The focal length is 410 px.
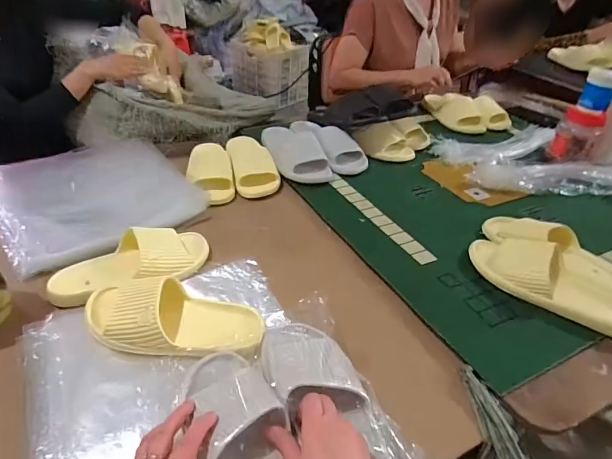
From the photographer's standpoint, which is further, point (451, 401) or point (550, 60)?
point (550, 60)

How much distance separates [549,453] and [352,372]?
0.285 meters

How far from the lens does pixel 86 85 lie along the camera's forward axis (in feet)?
3.310

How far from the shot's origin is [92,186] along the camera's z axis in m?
0.834

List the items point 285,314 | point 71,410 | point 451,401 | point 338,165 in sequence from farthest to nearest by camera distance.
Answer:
1. point 338,165
2. point 285,314
3. point 451,401
4. point 71,410

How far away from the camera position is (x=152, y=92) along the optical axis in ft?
3.554

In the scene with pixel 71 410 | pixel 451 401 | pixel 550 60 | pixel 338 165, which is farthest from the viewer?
pixel 550 60

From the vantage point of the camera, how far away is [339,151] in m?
1.009

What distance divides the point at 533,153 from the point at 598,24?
1.135 meters

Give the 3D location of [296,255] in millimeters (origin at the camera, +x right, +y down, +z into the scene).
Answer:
(-18, 45, 709)

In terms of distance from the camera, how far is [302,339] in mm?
527

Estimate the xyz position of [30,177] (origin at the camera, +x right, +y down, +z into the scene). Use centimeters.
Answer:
(-57.8, -11.0, 83.8)

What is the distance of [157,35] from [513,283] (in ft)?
3.599

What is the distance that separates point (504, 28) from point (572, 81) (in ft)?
1.753

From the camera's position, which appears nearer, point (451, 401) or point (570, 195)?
point (451, 401)

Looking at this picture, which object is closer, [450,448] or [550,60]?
[450,448]

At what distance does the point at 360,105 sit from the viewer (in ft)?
3.441

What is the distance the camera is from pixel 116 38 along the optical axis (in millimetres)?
1137

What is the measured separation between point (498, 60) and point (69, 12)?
1.677 meters

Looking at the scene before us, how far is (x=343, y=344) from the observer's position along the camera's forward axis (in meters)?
0.586

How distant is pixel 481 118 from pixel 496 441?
0.972 metres

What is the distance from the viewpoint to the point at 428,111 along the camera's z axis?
1.291 meters

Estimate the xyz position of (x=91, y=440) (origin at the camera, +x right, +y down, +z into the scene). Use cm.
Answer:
(-23.3, 22.9, 43.6)
